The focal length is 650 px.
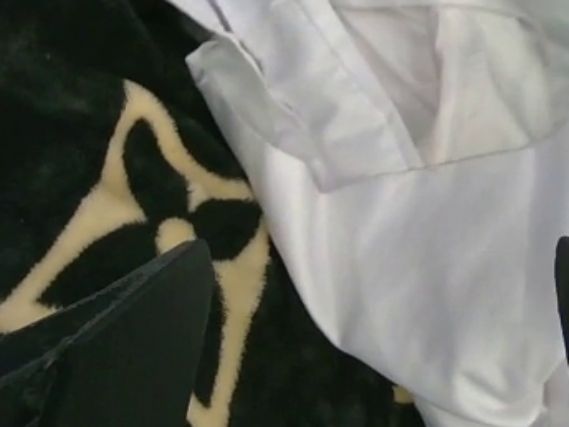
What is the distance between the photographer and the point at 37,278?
27.4 centimetres

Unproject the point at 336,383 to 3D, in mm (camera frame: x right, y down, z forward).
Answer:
(25, 80, 309)

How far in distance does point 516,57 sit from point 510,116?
3.3 centimetres

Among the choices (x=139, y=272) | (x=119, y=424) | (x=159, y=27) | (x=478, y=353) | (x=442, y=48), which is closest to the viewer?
(x=119, y=424)

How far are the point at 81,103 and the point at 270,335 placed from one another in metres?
0.129

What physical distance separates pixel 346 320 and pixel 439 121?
103 mm

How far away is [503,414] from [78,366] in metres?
0.230

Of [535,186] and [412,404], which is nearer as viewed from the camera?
[535,186]

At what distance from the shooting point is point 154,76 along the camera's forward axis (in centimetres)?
32.4

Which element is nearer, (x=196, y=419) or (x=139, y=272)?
(x=139, y=272)

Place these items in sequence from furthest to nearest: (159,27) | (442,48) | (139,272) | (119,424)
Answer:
(159,27) > (442,48) > (139,272) > (119,424)

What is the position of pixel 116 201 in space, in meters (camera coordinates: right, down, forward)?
(-0.069, -0.006, 0.286)

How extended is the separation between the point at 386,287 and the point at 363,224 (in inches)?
1.27

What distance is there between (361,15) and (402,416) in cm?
21.3

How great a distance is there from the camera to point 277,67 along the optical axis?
0.324 meters

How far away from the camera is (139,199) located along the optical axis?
29.0 centimetres

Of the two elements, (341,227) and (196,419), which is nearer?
(196,419)

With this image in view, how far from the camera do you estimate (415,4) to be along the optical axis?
0.997 feet

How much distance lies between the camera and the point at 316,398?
0.982 feet

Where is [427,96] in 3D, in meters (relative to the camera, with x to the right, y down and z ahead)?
(0.071, -0.058, 0.311)

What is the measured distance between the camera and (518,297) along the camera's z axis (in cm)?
26.7

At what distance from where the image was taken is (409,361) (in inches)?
11.36

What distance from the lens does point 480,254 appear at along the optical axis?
27.8 centimetres
